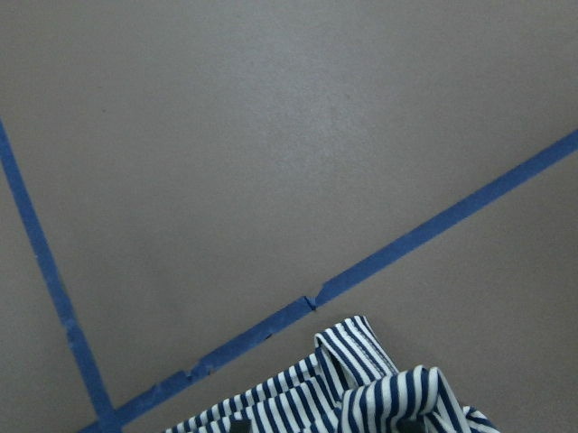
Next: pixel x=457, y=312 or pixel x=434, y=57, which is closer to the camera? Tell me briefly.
Pixel x=457, y=312 sits closer.
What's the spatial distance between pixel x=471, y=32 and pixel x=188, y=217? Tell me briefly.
Looks like 8.8 inches.
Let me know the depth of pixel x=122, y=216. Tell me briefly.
It's roughly 10.4 inches from the lens.
